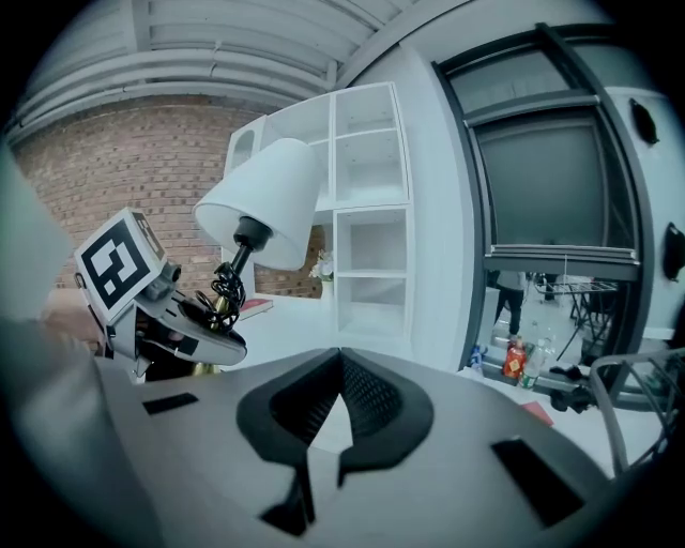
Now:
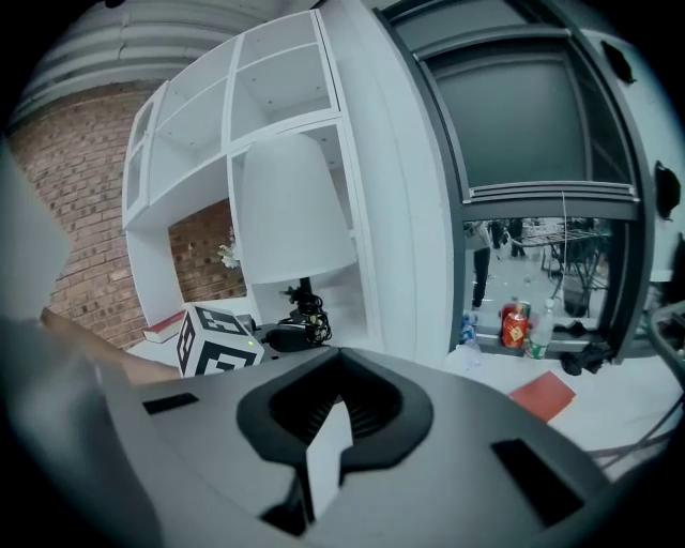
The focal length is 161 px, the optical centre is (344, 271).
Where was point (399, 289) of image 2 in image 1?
[426, 313]
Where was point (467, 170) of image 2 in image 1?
[492, 228]
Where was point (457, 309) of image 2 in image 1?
[469, 340]
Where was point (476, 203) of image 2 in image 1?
[495, 258]
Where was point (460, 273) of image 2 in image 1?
[476, 309]
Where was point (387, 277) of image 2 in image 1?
[420, 303]
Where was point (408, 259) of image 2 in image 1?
[435, 293]
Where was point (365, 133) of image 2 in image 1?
[420, 201]
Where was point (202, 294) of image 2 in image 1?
[268, 289]
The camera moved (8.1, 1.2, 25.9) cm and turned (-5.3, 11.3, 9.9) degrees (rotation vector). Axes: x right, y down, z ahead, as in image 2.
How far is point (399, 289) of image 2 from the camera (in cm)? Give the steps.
Match in image 1: (426, 313)
Lens distortion: too large to triangulate
Estimated depth ≈ 50.0 cm
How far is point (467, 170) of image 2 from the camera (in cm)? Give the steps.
Match in image 1: (492, 228)
Lens distortion: too large to triangulate
Estimated depth ≈ 48.0 cm
